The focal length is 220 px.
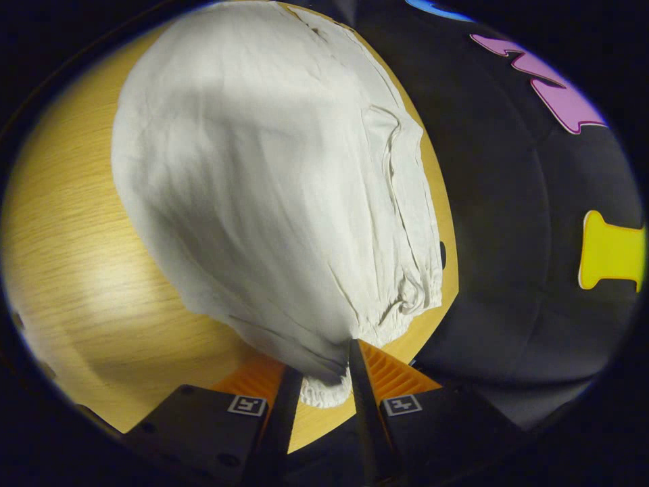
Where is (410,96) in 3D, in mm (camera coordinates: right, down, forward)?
(225, -440, 412)

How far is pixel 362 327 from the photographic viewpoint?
0.507 feet

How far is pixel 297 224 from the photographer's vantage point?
125mm

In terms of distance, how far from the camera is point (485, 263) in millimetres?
394

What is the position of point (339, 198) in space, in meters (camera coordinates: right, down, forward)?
(0.010, -0.036, 0.149)

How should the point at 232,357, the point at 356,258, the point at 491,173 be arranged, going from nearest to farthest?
the point at 232,357 < the point at 356,258 < the point at 491,173

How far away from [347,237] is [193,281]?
0.105 metres

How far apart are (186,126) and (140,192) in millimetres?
47

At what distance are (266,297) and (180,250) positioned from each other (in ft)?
0.172

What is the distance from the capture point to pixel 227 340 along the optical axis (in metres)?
0.101

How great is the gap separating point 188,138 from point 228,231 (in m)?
0.062

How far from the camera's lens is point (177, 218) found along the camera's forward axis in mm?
86

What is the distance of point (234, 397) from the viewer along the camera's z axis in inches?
2.41

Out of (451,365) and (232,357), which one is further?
(451,365)

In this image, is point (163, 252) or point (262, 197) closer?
point (163, 252)

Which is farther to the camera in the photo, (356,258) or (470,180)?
(470,180)

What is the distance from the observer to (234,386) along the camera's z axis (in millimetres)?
74

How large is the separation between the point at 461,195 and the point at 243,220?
48.1 cm

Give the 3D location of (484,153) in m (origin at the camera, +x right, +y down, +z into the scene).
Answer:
(0.332, -0.215, 0.323)

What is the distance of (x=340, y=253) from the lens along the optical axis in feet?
0.477

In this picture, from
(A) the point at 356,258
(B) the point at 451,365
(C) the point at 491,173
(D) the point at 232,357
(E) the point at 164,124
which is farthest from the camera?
(B) the point at 451,365

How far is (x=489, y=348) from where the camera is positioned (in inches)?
13.77
